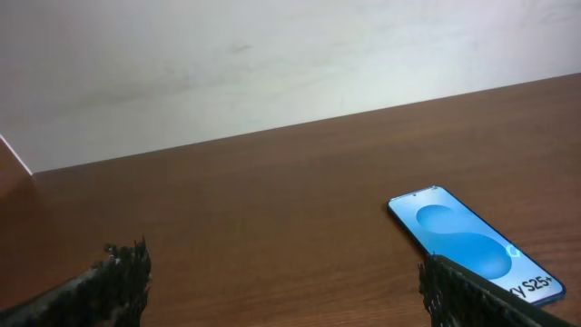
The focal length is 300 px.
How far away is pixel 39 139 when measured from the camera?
0.611 metres

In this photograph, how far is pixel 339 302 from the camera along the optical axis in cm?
26.4

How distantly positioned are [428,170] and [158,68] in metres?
0.503

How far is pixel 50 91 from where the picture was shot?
0.565 metres

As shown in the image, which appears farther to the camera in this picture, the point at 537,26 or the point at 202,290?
the point at 537,26

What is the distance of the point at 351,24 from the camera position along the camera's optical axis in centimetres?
53.6

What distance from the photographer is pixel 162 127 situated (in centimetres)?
61.4

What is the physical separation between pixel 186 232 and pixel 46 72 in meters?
0.446

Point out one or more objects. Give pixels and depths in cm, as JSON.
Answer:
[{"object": "white wall", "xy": [271, 54], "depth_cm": 55.5}]

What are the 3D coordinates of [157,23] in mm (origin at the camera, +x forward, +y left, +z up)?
(518, 236, 250)

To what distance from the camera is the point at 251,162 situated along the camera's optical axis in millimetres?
519

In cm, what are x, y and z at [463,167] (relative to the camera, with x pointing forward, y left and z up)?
(40.2, -23.7, -0.5)

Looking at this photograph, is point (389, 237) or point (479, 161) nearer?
point (389, 237)

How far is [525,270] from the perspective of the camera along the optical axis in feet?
0.818

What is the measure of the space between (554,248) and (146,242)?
1.472ft

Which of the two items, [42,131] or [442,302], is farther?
[42,131]

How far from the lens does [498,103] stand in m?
0.551

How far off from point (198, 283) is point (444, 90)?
58.3cm
